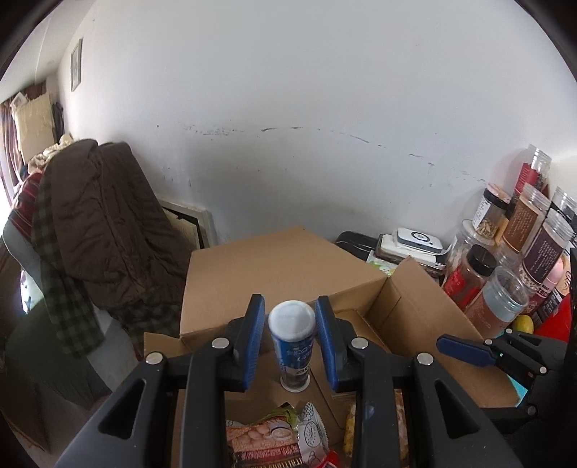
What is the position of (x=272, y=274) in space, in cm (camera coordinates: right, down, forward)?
(-1.8, 3.8, 26.5)

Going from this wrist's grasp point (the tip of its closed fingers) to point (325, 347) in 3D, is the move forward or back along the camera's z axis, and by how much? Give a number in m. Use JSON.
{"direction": "back", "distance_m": 0.047}

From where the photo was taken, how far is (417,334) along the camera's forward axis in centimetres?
20.1

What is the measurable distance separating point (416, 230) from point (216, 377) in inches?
18.05

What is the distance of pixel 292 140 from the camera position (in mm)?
427

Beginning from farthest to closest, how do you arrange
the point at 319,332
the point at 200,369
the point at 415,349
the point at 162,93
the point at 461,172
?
the point at 162,93, the point at 461,172, the point at 415,349, the point at 319,332, the point at 200,369

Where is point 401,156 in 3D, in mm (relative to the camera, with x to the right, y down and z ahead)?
(208, -159, 345)

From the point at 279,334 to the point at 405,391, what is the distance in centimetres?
7.3

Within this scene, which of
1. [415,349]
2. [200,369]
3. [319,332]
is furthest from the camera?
[415,349]

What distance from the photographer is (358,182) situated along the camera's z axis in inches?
16.31

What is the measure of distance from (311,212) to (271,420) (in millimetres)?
435

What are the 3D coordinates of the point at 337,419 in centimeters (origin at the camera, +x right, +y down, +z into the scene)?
(5.2, 18.5, 17.3)

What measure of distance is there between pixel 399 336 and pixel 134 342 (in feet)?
2.04

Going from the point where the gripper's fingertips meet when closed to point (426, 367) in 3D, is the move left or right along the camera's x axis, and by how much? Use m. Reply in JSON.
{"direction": "right", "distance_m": 0.049}

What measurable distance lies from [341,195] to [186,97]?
0.49m

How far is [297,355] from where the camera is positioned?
5.05 inches

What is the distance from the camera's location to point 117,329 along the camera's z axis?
1.484 ft

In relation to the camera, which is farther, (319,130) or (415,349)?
(319,130)

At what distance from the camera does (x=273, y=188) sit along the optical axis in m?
0.52

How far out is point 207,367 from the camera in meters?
0.06

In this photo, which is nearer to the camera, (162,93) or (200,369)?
(200,369)

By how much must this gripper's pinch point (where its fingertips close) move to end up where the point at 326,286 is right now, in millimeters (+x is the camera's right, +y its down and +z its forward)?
(41, 10, 97)

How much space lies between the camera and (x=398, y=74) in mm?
259

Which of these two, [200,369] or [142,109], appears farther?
[142,109]

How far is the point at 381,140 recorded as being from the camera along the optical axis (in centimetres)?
34.7

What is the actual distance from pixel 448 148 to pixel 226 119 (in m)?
0.48

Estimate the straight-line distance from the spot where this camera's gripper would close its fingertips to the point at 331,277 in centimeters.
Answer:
12.5
